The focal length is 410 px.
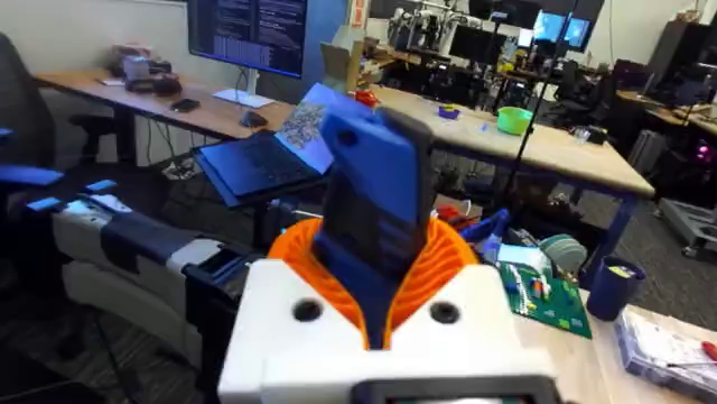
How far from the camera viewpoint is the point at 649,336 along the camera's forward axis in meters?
0.78

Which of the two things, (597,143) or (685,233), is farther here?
(685,233)

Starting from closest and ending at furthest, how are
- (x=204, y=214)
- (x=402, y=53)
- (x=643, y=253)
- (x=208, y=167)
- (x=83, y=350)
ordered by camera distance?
(x=208, y=167)
(x=83, y=350)
(x=204, y=214)
(x=643, y=253)
(x=402, y=53)

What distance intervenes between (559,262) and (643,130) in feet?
13.98

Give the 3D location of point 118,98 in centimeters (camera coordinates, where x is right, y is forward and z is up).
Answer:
(-105.0, 175.5, 42.1)

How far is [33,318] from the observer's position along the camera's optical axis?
5.519ft

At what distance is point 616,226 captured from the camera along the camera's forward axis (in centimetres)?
203.3

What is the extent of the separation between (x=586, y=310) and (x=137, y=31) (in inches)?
99.70

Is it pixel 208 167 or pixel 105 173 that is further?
pixel 105 173

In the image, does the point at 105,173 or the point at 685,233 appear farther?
the point at 685,233

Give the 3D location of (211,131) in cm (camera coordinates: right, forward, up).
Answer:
(-59.8, 161.2, 25.4)

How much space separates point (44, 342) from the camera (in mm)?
1594

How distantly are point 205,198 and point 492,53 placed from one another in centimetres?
347.5

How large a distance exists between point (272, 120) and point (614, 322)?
146.7 cm

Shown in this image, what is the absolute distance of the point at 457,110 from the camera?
2599mm

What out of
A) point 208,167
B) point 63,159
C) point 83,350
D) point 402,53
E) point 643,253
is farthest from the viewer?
point 402,53

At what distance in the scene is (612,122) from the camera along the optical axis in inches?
192.79

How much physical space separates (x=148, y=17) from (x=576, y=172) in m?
2.48

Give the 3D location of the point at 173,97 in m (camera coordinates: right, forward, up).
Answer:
(-0.879, 1.895, 0.459)

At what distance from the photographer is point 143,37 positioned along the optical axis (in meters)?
2.34

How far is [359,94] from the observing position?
239.6cm

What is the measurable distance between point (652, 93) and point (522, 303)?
19.042 ft

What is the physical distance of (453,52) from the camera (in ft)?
15.62
